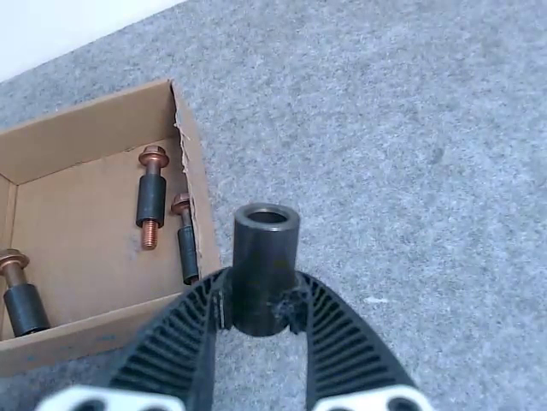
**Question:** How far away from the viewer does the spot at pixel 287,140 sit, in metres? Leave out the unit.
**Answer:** 0.281

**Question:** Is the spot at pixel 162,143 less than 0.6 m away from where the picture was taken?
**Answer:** Yes.

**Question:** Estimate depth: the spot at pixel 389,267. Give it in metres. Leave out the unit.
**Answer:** 0.227

